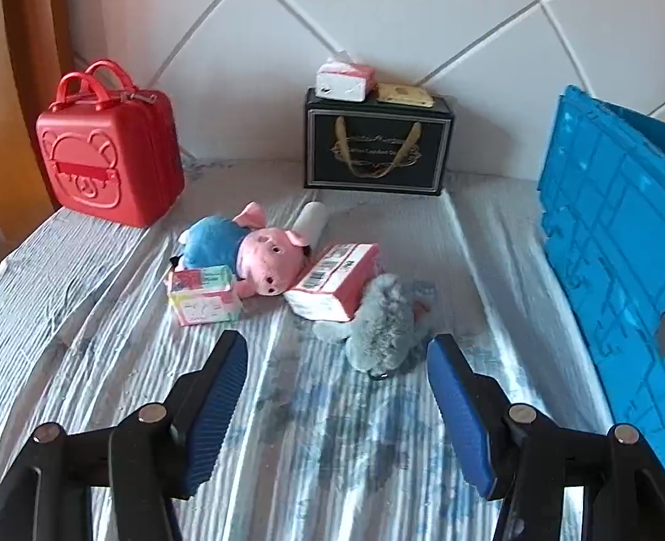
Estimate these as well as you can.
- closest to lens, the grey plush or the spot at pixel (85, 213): The grey plush
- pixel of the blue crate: (643, 257)
